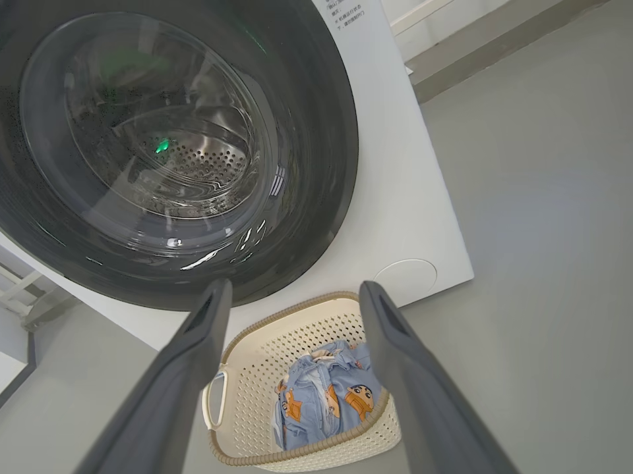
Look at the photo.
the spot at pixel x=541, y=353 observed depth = 452mm
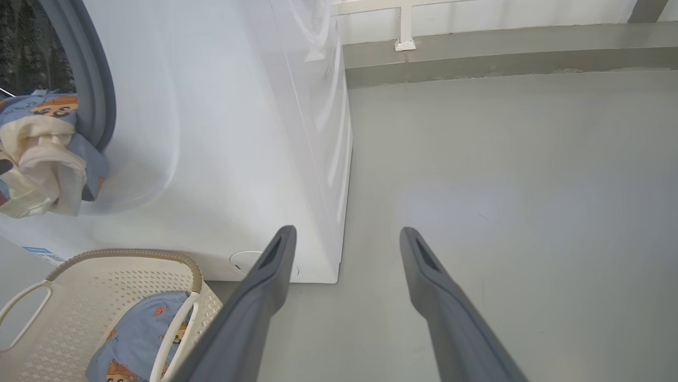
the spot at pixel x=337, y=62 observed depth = 475mm
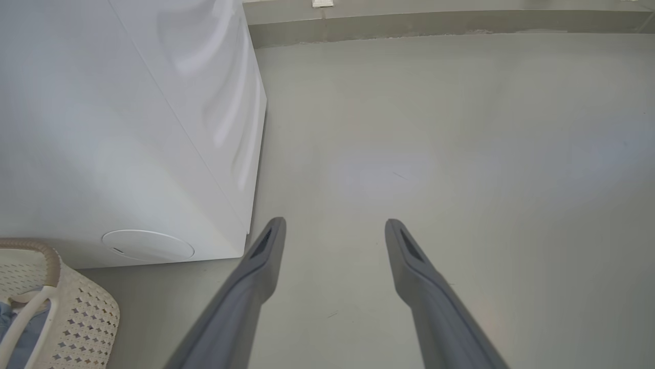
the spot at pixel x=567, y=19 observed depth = 785mm
